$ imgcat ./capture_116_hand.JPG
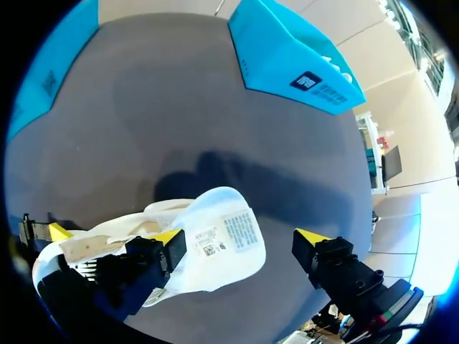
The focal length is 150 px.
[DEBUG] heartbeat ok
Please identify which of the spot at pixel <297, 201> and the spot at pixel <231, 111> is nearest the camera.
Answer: The spot at pixel <231, 111>.
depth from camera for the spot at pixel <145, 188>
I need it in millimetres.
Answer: ~166 mm.
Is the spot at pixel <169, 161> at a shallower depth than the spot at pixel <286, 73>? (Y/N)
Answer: Y.
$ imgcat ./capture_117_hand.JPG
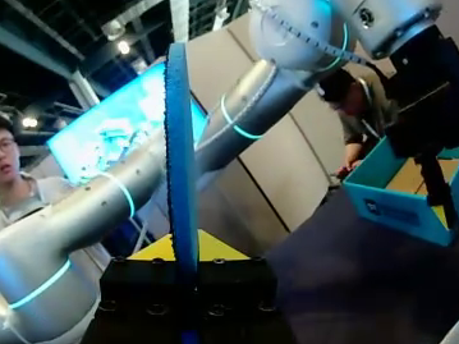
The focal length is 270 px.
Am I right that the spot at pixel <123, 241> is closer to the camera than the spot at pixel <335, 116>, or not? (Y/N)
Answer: Y.
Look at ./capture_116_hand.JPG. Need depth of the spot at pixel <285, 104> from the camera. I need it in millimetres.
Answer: ~299 mm.
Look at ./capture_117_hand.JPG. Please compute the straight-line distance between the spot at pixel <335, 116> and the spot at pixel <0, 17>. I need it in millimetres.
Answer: ~6001 mm.
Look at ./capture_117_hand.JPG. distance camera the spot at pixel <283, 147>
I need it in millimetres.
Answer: ~2213 mm.
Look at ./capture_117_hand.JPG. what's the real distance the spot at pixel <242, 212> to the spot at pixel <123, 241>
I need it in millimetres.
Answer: ~969 mm.
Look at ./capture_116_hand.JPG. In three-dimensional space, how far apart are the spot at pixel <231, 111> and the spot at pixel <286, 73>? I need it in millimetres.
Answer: ~124 mm.
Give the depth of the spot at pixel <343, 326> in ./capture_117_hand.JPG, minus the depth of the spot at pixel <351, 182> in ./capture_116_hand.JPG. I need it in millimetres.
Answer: 75 mm.
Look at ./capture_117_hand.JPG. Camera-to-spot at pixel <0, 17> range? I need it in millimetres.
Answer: ~3160 mm.
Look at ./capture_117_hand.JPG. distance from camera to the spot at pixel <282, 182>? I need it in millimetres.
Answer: ~2166 mm.
